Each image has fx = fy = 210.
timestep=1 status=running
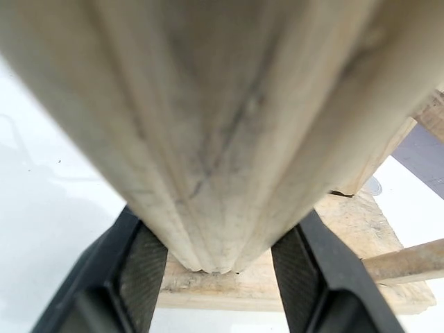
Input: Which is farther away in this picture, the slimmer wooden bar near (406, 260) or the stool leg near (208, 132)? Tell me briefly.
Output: The slimmer wooden bar, I'd say.
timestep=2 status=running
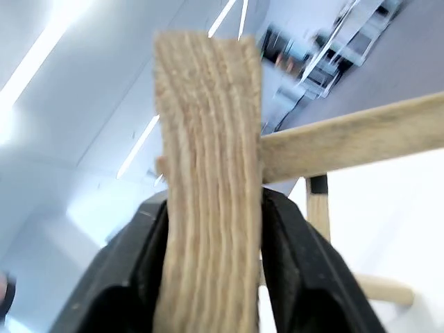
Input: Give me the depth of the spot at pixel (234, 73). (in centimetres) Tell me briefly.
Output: Estimated at 7.6 centimeters.
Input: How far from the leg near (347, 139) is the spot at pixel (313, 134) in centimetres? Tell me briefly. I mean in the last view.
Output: Straight line: 1.3 centimeters.
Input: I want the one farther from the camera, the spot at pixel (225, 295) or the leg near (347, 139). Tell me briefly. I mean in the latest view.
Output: The more distant is the leg near (347, 139).
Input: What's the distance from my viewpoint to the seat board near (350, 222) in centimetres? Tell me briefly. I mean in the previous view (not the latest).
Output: It's roughly 16.0 centimeters from the lens.
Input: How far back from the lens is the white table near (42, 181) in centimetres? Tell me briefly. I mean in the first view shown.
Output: Depth: 16.1 centimeters.
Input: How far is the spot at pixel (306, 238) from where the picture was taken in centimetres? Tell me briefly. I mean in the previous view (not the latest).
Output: Estimated at 6.2 centimeters.
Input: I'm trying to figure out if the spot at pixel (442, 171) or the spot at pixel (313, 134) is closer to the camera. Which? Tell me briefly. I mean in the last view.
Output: Closer: the spot at pixel (313, 134)
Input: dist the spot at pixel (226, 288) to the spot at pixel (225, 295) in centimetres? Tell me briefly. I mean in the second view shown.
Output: That's roughly 0.2 centimeters.
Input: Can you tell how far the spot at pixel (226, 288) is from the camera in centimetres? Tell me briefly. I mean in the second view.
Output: The spot at pixel (226, 288) sits about 6.2 centimeters away.
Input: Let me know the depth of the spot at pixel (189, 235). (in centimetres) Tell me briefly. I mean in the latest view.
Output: The depth is 6.6 centimeters.
